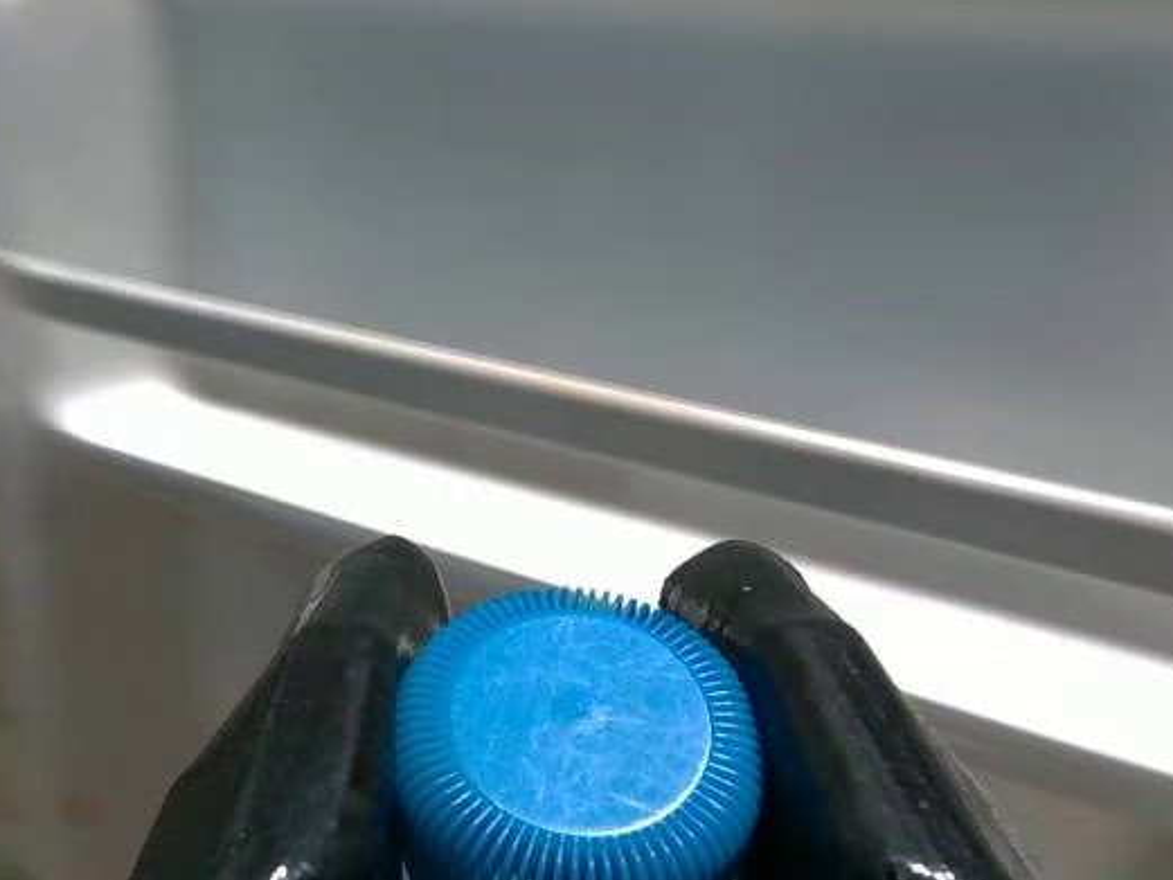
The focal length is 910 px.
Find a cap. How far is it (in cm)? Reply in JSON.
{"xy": [577, 777], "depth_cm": 6.7}
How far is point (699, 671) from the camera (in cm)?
7.3
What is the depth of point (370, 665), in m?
0.074
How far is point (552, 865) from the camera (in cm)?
6.2
